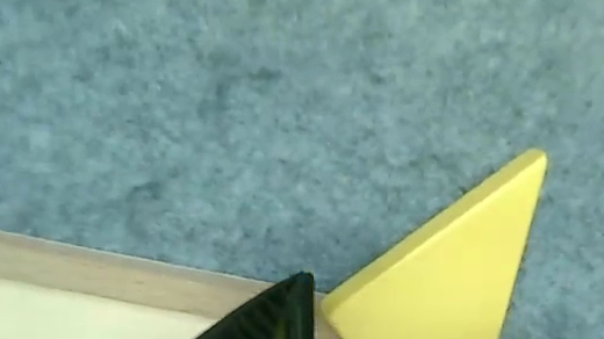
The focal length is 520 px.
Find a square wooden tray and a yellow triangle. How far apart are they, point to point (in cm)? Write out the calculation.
Square wooden tray: pixel (67, 326), depth ≈ 15.2 cm
Yellow triangle: pixel (421, 315), depth ≈ 14.0 cm
Offset across the image ≈ 10.1 cm
Depth offset = 15.2 - 14.0 = 1.2 cm
Total distance = √(offset across the image² + depth offset²) = √(10.1² + 1.2²) = 10.2 cm
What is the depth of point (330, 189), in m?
0.141
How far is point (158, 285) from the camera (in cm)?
14.3
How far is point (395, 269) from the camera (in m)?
0.137
